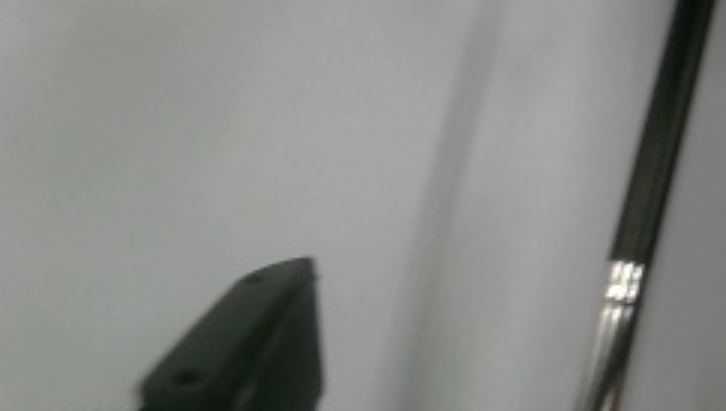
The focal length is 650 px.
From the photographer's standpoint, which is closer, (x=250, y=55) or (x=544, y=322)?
(x=544, y=322)

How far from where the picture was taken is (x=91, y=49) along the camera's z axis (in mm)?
199

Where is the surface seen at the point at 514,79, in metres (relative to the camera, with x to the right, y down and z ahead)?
(0.043, -0.035, 0.181)

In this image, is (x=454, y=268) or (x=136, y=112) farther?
(x=136, y=112)

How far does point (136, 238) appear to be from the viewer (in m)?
0.180

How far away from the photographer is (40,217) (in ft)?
0.607

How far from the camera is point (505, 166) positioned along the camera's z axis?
17.4cm

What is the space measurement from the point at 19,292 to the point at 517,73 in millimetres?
143

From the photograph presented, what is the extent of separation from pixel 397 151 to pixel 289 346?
0.332 feet

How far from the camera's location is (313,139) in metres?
0.183

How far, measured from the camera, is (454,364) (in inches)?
6.30

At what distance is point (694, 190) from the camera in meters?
0.165

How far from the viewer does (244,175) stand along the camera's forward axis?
18.2 centimetres

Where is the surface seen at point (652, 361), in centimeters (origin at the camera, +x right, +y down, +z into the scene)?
(7.3, 3.9, 15.3)

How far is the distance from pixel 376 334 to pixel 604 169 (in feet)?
0.248

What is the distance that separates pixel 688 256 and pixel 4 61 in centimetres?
19.4

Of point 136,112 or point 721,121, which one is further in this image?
point 136,112
